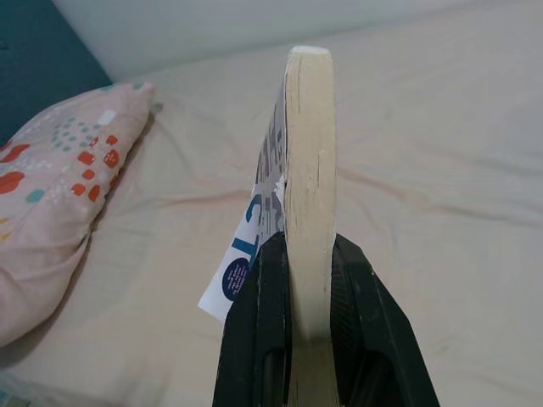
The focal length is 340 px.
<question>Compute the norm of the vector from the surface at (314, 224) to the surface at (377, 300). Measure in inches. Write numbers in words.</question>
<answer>one inch</answer>
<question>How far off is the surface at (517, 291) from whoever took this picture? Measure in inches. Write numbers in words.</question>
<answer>fourteen inches</answer>
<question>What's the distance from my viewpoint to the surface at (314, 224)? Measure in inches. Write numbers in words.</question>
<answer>three inches</answer>
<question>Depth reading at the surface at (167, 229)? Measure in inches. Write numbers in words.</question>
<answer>twenty-three inches</answer>
